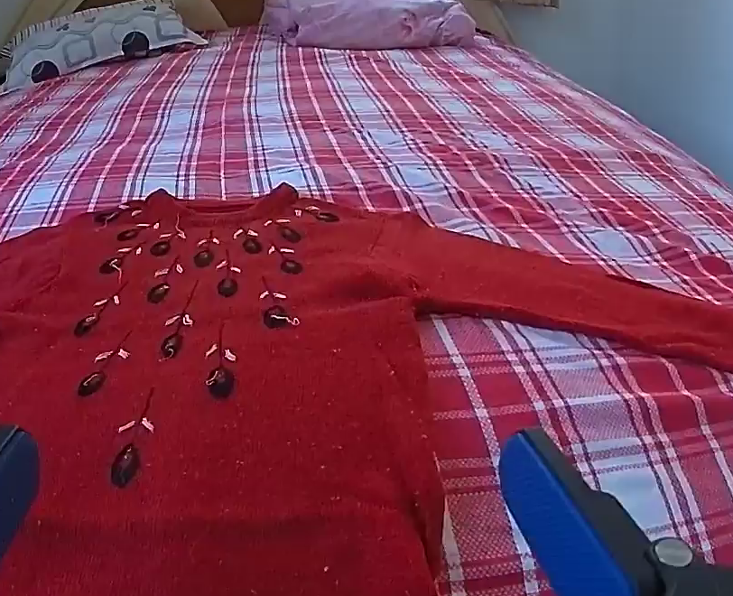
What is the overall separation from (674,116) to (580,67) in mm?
424

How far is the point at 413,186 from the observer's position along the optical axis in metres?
0.66

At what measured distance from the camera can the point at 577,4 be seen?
181.2cm

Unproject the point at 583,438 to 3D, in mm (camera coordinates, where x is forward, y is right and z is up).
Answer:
(338, 145, -91)

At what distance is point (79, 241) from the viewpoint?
529mm

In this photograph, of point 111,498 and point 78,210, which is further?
point 78,210

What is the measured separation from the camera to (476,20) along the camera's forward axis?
1.79m

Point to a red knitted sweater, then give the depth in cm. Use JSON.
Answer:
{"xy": [227, 461], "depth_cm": 31.6}

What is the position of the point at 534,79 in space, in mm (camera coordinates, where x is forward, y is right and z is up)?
(1182, 406, 494)

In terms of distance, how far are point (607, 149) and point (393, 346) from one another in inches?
24.04

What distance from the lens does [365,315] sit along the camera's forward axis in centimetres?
42.9

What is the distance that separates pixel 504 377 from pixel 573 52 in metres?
1.96

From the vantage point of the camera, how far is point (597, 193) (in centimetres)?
68.7

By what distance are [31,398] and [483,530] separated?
1.049ft

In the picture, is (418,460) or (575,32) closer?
(418,460)

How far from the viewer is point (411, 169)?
0.70m

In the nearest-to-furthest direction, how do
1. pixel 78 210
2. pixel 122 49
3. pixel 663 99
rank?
pixel 78 210, pixel 122 49, pixel 663 99

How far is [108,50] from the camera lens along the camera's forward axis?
132.4 centimetres
